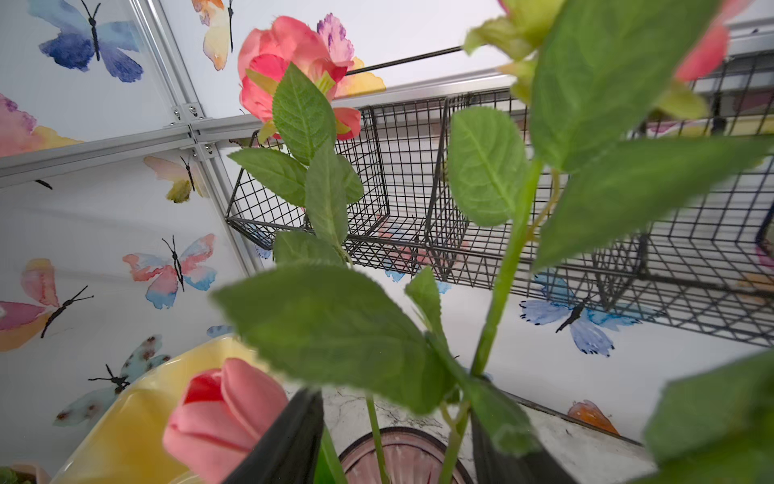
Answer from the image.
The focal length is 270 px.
Operator: Is the tall pink rose seen at (286,44) less than 0.4 meters from the gripper's fingertips?
Robot: Yes
Operator: Is the thin green stem seen at (380,449) less than 0.2 meters from the gripper's fingertips?
Robot: Yes
Operator: Is the large leaf seen at (304,119) less than 0.3 meters from the gripper's fingertips?
Robot: Yes
